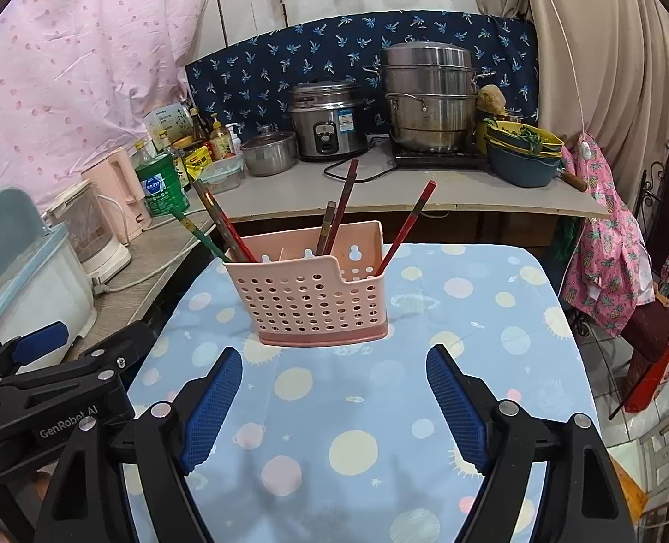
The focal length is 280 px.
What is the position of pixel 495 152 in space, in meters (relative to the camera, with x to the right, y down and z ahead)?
(0.430, -0.321, 0.633)

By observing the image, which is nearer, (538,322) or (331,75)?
(538,322)

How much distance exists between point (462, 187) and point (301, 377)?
0.576m

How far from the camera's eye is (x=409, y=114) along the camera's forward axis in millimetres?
666

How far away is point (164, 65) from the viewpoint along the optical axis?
2.440ft

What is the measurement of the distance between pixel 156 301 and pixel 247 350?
0.252 metres

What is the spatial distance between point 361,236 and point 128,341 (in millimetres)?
283

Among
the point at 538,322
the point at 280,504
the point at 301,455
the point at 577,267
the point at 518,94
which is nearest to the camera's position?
the point at 280,504

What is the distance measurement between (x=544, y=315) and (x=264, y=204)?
646 millimetres

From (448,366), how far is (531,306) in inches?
14.71

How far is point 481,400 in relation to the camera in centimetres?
7.7

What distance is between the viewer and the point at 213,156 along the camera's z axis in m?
0.986

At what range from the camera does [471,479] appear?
0.684 ft

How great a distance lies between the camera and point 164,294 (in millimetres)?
527

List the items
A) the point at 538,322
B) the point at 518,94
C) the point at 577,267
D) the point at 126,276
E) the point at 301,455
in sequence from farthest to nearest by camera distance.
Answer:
the point at 518,94 > the point at 577,267 > the point at 126,276 > the point at 538,322 > the point at 301,455

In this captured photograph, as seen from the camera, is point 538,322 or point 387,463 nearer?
point 387,463

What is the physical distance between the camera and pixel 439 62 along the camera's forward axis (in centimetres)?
54.1

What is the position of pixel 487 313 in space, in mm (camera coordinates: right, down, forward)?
(223, 60, 371)

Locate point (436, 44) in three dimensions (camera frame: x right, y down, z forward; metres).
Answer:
(0.262, -0.589, 0.527)

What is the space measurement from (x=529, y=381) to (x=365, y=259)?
10.58 inches

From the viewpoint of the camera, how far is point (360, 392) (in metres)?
0.318

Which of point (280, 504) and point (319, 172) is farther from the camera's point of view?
point (319, 172)

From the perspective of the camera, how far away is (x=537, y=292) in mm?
382
